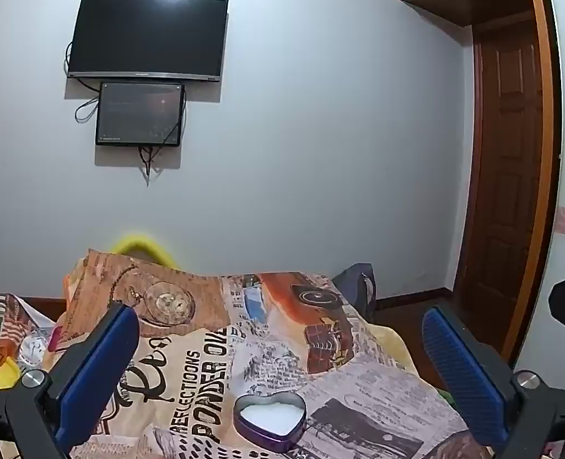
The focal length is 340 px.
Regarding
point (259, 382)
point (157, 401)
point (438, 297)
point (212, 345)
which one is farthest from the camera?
point (438, 297)

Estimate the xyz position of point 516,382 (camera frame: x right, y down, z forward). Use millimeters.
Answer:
(60, 40, 65)

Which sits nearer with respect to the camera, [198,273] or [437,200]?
[198,273]

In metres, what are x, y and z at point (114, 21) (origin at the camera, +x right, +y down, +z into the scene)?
(-0.769, -0.938, 1.194)

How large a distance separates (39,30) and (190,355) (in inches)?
65.02

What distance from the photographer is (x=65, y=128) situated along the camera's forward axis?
4.231ft

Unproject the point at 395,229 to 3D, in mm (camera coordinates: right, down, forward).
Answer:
(705, 4, 2037)

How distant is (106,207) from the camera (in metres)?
1.443

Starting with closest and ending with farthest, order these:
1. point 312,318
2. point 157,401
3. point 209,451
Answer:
point 209,451 < point 157,401 < point 312,318

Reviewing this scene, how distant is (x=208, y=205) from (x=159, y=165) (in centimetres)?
30.4

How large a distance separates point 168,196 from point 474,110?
2.044 meters

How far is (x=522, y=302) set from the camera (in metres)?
1.098

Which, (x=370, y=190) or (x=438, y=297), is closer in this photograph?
(x=370, y=190)

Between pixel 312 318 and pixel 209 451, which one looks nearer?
pixel 209 451

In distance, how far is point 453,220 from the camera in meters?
2.227

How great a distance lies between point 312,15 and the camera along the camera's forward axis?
1564mm

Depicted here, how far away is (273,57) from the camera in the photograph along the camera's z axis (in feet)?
5.096

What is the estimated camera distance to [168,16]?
127.6cm

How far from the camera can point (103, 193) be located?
1.424m

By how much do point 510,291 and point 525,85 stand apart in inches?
50.37

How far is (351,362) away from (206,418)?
0.307 metres

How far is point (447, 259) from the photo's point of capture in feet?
7.517

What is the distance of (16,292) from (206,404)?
156.0 centimetres
